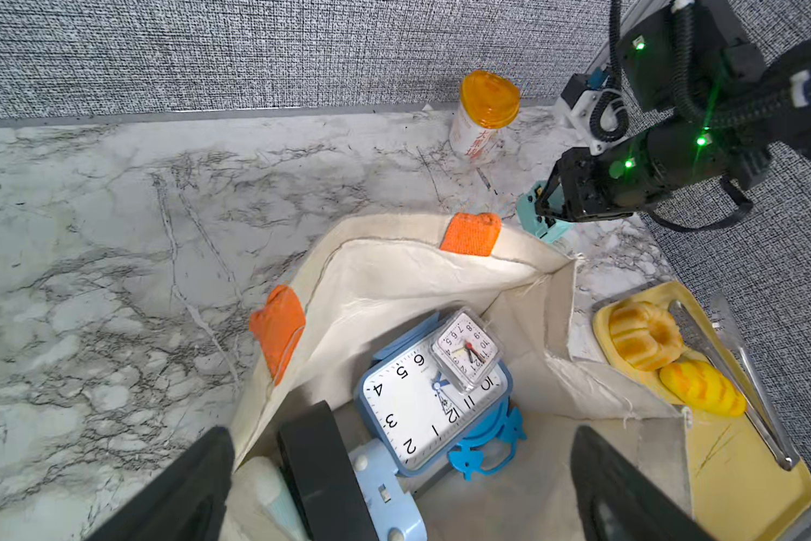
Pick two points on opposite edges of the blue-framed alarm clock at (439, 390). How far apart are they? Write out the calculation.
Real size ≈ 15.9 cm
Edges: (358, 407), (511, 377)
Size in pixels = sqrt((511 - 358)^2 + (407 - 377)^2) = 156 px
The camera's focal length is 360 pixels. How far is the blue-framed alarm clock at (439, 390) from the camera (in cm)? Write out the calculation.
Distance from the camera = focal length * real size / size in pixels = 360 * 15.9 / 156 = 36.7 cm
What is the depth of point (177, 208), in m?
0.446
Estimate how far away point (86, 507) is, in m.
0.310
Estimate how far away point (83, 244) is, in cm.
40.1
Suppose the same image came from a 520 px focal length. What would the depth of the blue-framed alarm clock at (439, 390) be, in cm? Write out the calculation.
Distance from the camera = focal length * real size / size in pixels = 520 * 15.9 / 156 = 53.0 cm
